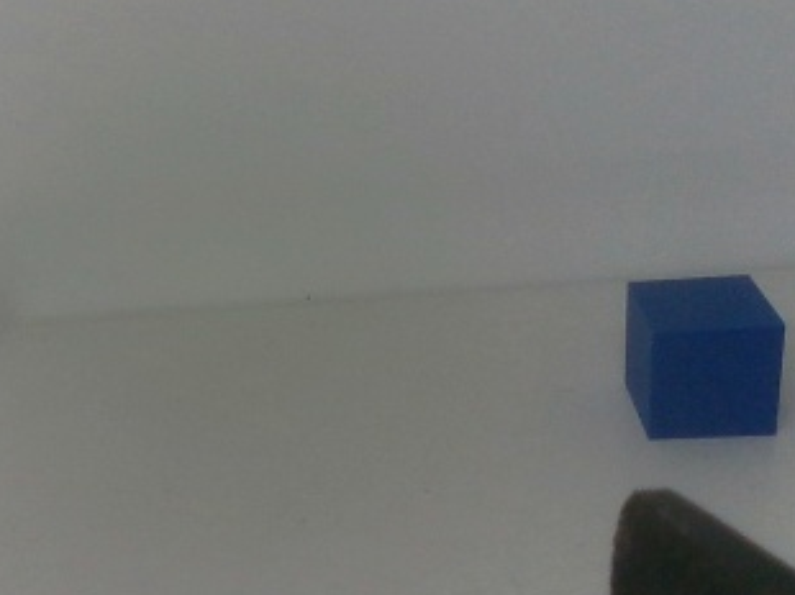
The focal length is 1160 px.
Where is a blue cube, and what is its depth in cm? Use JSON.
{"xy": [701, 324], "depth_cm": 46.8}
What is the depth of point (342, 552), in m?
0.441
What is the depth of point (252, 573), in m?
0.436
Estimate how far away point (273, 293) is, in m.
0.649
